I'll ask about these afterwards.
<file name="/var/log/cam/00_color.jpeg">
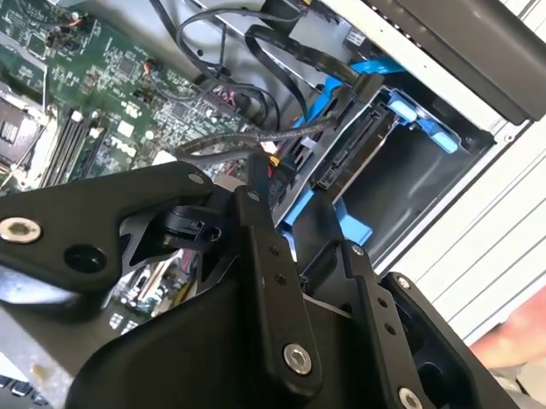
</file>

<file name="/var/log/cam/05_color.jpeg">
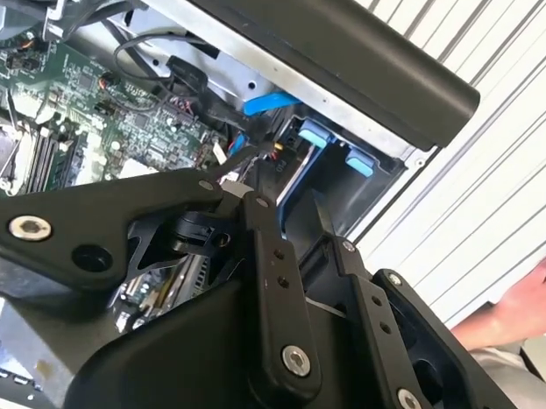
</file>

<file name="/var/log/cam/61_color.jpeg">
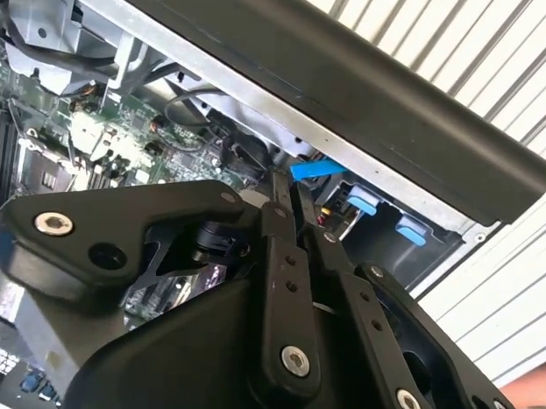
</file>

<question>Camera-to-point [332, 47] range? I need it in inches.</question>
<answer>about 5.7 inches</answer>
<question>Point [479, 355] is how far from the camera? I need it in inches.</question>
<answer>about 16.3 inches</answer>
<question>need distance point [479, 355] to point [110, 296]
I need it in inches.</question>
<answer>about 18.7 inches</answer>
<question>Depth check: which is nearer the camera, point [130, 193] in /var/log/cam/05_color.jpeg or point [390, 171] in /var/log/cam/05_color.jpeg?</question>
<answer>point [130, 193] in /var/log/cam/05_color.jpeg</answer>
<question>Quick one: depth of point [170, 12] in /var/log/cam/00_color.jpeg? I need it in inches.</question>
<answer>about 12.0 inches</answer>
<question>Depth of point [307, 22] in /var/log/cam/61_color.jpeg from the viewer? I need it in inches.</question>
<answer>about 5.6 inches</answer>
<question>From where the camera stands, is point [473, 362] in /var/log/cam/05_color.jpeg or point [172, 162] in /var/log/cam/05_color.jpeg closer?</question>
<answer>point [473, 362] in /var/log/cam/05_color.jpeg</answer>
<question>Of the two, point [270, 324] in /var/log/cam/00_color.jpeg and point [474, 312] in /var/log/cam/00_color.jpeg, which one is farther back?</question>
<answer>point [474, 312] in /var/log/cam/00_color.jpeg</answer>
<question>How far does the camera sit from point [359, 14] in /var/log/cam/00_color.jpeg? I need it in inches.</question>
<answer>about 6.4 inches</answer>
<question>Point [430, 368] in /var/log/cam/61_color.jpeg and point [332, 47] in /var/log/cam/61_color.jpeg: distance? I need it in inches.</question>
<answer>about 4.8 inches</answer>
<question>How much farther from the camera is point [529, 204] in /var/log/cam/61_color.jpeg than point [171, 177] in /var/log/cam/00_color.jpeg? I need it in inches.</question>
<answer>2.0 inches</answer>
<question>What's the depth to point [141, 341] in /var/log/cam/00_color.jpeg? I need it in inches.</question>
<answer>about 2.5 inches</answer>
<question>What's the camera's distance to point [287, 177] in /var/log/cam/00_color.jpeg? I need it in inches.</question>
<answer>about 10.0 inches</answer>
